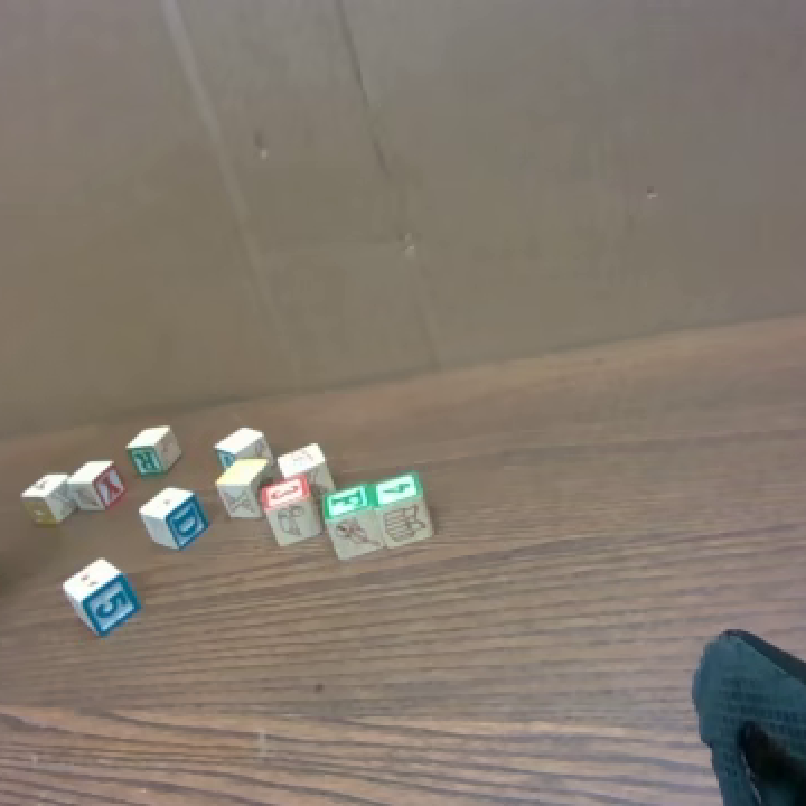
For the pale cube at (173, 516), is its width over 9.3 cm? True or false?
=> False.
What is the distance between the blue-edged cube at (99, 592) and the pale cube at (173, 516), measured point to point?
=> 7.9 cm.
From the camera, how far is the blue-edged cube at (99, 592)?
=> 44.0 cm.
